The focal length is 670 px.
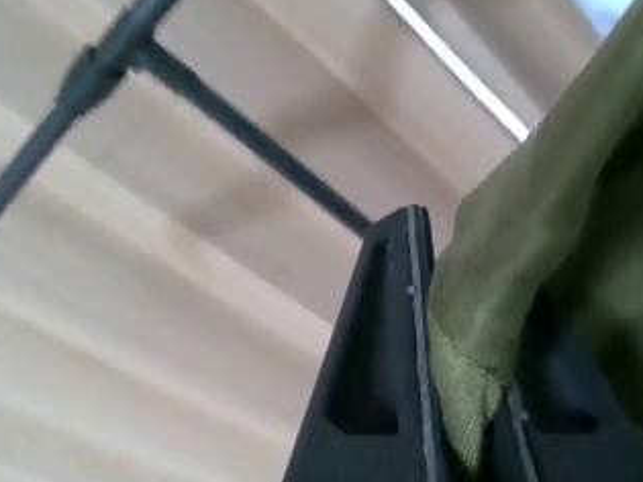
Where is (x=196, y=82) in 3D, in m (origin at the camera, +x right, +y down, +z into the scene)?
(-0.092, -0.116, 0.509)

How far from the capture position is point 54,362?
103.3cm

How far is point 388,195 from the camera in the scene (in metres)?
0.911

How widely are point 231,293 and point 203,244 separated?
9.3 centimetres

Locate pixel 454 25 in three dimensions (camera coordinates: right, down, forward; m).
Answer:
(0.149, -0.244, 0.754)

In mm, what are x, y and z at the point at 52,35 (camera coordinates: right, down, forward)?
(-294, -224, 769)

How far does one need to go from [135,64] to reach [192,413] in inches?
29.96

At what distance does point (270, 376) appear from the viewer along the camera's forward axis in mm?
1094

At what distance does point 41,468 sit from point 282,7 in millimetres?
836

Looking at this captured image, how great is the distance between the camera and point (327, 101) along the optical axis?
2.763 ft

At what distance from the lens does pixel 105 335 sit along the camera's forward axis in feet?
3.328

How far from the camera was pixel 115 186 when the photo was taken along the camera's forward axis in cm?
87.9

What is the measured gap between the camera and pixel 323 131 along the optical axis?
33.62 inches

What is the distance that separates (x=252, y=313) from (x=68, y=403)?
1.092 feet

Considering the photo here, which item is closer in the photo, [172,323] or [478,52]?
[478,52]

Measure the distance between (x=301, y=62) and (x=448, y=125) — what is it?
0.664 ft

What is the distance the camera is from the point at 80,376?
105.4 cm

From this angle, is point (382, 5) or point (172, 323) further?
point (172, 323)

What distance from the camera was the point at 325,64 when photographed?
82.6cm

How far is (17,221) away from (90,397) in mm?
329

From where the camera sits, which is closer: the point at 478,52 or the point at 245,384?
the point at 478,52
